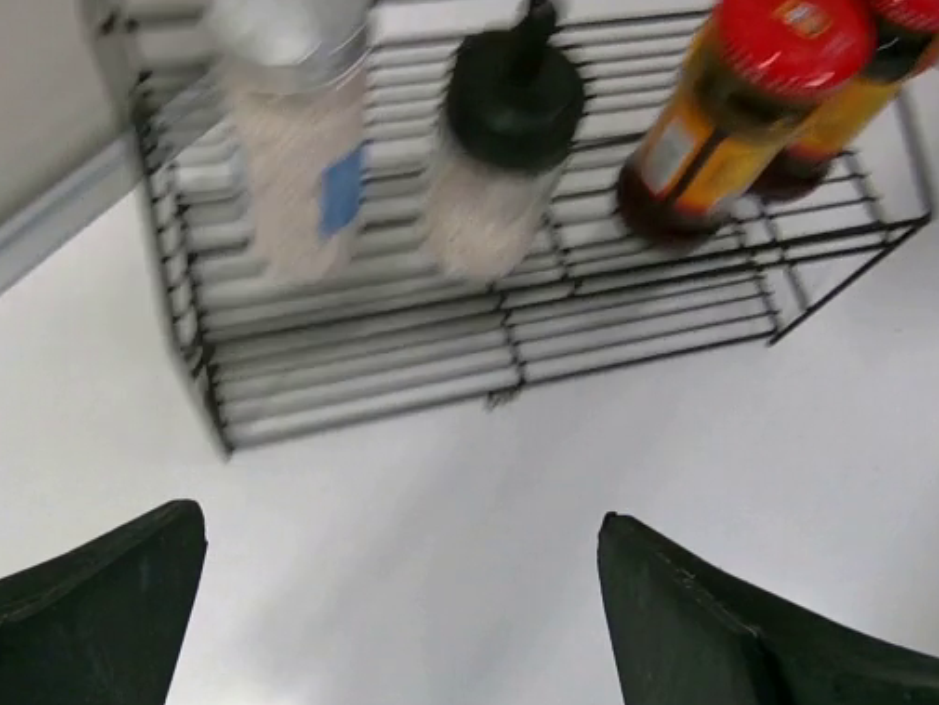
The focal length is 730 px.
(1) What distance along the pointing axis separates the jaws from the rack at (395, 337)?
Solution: about 12.4 in
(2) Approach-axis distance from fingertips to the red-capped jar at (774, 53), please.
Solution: about 8.8 in
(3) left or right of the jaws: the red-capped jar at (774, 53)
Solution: right
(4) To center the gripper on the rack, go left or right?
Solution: left
